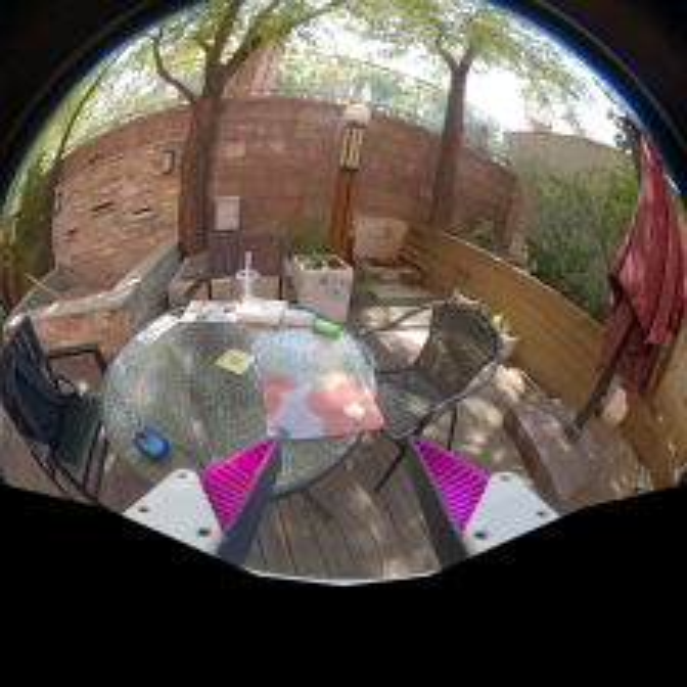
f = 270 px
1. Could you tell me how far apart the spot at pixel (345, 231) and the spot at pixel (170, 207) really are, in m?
2.29 m
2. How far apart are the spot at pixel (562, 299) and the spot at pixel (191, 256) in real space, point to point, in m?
4.04 m
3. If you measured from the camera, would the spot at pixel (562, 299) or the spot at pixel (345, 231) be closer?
the spot at pixel (562, 299)
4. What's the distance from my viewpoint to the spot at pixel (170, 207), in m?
2.51 m
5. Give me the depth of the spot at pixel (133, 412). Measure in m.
0.46 m
